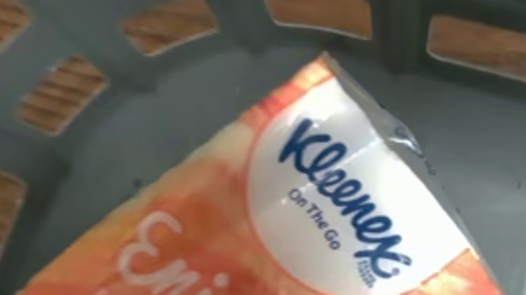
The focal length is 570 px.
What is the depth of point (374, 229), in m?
0.090
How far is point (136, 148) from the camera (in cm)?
12.3
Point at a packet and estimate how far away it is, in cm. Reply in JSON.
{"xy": [271, 290], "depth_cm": 9.1}
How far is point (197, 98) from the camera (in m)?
0.119
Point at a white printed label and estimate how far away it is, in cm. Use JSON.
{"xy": [356, 229], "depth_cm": 9.1}
